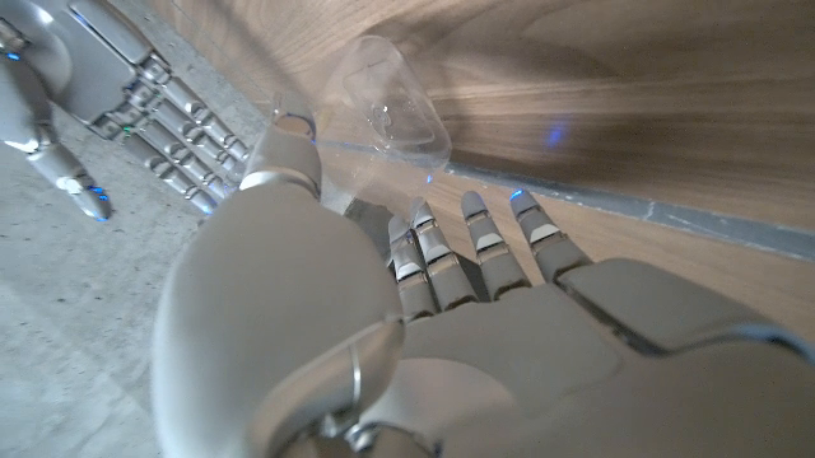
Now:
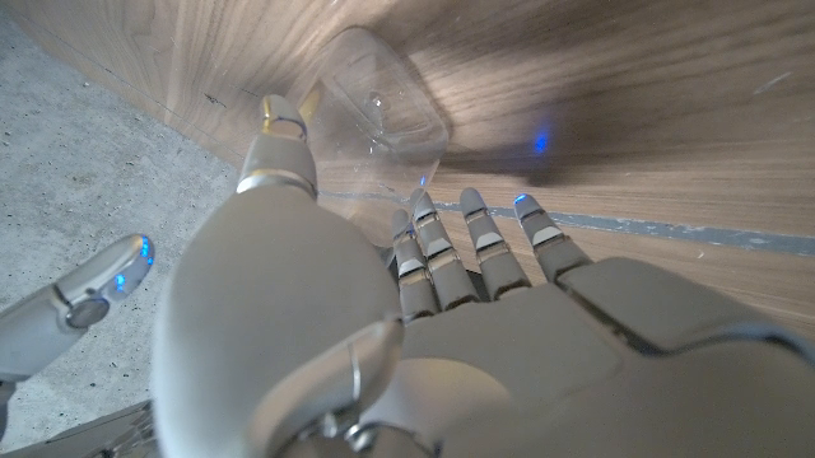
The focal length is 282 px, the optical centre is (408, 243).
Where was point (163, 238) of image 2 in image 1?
hidden
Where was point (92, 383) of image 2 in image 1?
[60, 298]
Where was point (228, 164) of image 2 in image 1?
[242, 96]
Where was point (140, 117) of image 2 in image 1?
[151, 17]
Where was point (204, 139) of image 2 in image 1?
[216, 55]
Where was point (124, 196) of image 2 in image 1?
hidden
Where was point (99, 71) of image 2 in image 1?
out of view
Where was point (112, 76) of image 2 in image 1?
out of view
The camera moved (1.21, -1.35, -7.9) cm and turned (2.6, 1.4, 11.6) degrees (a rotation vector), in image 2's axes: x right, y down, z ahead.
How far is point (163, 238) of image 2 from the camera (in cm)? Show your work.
Same point in image 1: hidden, so can't triangulate
Depth by eye: about 74.0 cm
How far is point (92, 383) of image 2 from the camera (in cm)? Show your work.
Same point in image 1: (60, 298)
Lens distortion: small, but non-square pixels can throw off triangulation
Depth by eye: about 70.3 cm
